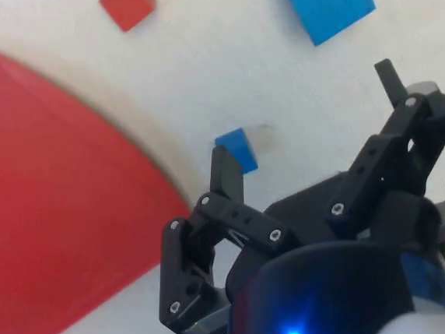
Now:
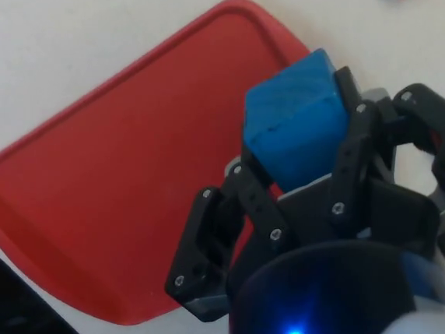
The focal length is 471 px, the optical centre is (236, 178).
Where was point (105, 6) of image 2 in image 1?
out of view
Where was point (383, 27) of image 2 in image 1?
[131, 56]
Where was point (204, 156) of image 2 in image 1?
[7, 199]
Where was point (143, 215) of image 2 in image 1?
out of view
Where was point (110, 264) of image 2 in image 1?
out of view
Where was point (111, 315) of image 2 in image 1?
out of view
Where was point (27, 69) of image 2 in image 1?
out of view
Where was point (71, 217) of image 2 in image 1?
out of view
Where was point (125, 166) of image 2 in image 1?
out of view
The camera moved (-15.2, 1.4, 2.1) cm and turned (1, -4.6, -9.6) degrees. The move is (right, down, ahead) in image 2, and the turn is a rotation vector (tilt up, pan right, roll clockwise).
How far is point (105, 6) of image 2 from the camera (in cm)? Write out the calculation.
In image 1: out of view, so can't triangulate
Depth by eye ≈ 38.2 cm
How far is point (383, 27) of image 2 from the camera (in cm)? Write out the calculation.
In image 1: (131, 56)
Lens distortion: small
Without the rotation = (131, 56) rotated by (-1, 4.6, 9.6) degrees = (191, 54)
Disparity in x = 191 - 383 = -192 px
Pixels from centre = 191 - 236 = -45 px
Depth = (focal length * move right - pixels from centre * move ahead) / disparity = (471 * (-15.2) - (-45) * 2.1) / (-192) = (-7159.2 - (-94.5)) / (-192) = -7064.7 / (-192) = 36.8 cm
